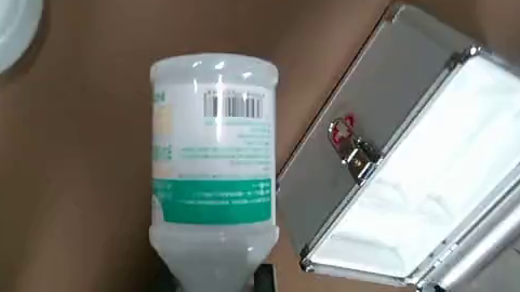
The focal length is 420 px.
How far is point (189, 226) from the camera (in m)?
0.131
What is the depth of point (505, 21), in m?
0.433
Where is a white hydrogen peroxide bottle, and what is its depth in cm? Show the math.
Location: (213, 229)
Opposite edges: (152, 204), (274, 204)
Size in the image = 274 - 152 = 122 px
True size ≈ 4.0 cm
Distance = focal length · true size / size in the image = 420 · 4.0 / 122 = 13.8 cm
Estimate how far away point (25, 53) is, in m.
0.348
